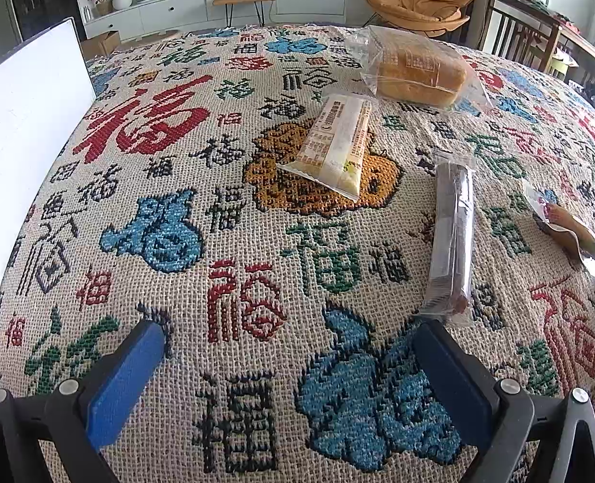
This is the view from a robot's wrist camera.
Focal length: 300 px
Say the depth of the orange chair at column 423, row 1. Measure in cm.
The camera is separated from the orange chair at column 423, row 1 by 140.3 centimeters.
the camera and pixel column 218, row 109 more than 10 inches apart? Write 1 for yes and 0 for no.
0
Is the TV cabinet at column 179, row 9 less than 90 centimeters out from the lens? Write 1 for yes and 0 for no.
0
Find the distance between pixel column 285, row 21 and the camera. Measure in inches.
In this image, the depth of pixel column 285, row 21 is roughly 77.8 inches.
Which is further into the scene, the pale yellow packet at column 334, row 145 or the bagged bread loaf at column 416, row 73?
In terms of distance to the camera, between the pale yellow packet at column 334, row 145 and the bagged bread loaf at column 416, row 73 the larger belongs to the bagged bread loaf.
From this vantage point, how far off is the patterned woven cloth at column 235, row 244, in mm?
Relative to the camera, the patterned woven cloth at column 235, row 244 sits at a depth of 135 millimeters.
